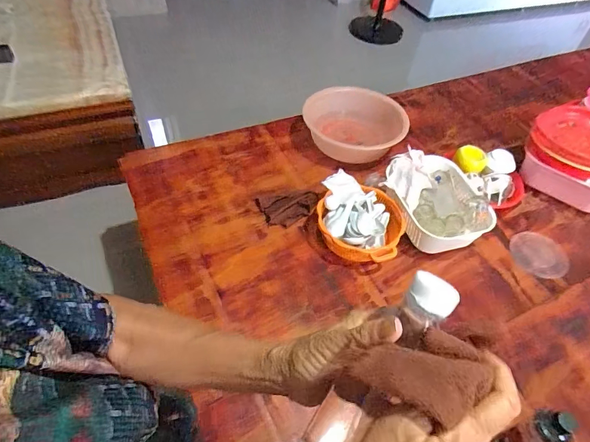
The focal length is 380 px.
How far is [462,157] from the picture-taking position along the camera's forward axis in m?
1.157

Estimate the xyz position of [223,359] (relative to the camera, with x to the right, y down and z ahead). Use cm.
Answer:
(-6.1, 11.7, 32.1)

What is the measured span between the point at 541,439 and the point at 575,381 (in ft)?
0.827

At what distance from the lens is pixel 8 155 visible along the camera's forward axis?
1.494m

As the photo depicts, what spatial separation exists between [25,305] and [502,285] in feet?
3.219

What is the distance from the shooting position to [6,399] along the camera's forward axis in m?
0.218

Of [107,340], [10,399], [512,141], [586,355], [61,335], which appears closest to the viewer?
[10,399]

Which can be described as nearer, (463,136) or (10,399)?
(10,399)

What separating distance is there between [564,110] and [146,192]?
4.105 feet

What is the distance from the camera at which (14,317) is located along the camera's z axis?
239 mm

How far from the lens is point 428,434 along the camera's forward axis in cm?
22.1

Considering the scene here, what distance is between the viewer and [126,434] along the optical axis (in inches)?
11.97

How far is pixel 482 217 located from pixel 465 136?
52.1 centimetres

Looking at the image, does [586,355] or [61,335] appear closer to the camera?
[61,335]

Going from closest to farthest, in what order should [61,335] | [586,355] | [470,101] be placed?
[61,335]
[586,355]
[470,101]

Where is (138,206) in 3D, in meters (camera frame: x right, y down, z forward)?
(-0.435, -0.039, 1.053)

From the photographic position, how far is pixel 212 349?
0.326 metres

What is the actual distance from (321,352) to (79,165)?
168.9 cm

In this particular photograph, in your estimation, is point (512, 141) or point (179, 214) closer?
point (179, 214)

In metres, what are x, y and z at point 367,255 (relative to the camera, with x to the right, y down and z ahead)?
(0.174, 0.082, 0.910)

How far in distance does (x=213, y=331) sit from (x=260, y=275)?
58.3 centimetres

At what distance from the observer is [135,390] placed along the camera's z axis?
338 millimetres

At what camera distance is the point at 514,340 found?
84.3 cm
